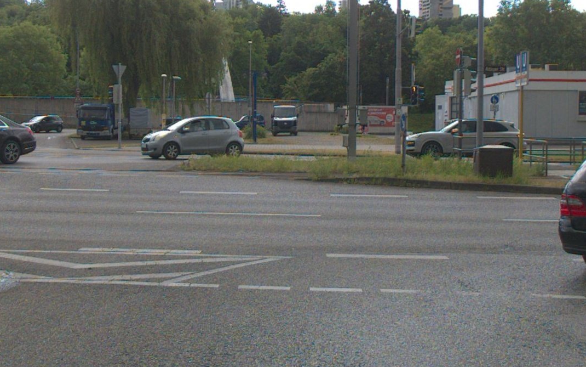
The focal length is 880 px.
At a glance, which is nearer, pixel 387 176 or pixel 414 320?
pixel 414 320

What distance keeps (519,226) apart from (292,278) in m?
5.83

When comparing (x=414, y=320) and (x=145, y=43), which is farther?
(x=145, y=43)

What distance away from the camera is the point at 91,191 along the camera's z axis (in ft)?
58.9

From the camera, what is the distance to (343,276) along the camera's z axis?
9325 mm

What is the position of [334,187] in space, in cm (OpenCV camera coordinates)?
(89, 9, 1930)

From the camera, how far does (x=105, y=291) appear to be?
8090mm

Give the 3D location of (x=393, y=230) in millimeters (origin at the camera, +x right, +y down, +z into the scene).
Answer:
(1464, 654, 13053)

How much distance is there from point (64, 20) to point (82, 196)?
52.8 metres

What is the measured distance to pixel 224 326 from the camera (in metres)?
6.94

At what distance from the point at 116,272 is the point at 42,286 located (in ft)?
3.00

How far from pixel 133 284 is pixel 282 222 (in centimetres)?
532

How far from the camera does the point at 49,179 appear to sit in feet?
66.0

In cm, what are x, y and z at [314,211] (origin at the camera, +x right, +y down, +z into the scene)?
(36, 46, 1520)

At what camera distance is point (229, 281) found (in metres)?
8.77

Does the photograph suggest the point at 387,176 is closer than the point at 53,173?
Yes

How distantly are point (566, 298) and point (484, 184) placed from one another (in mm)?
10914

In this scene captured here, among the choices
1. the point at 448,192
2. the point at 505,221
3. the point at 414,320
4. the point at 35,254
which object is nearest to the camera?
the point at 414,320

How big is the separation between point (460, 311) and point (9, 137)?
20.5 m

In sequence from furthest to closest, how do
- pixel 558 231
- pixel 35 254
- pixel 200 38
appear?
pixel 200 38 > pixel 35 254 > pixel 558 231

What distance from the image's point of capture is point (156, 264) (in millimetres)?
9719

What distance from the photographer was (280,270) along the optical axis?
9.59m

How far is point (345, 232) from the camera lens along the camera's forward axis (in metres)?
12.6
